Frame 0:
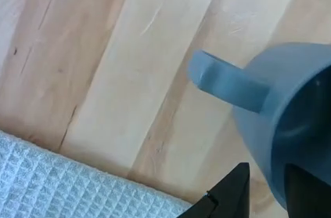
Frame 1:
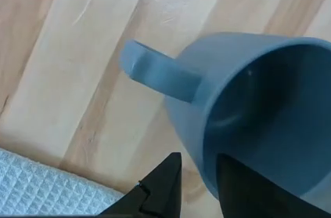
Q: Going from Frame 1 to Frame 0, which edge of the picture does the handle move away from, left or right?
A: left
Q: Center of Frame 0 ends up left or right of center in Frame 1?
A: left
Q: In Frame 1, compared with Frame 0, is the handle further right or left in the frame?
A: left
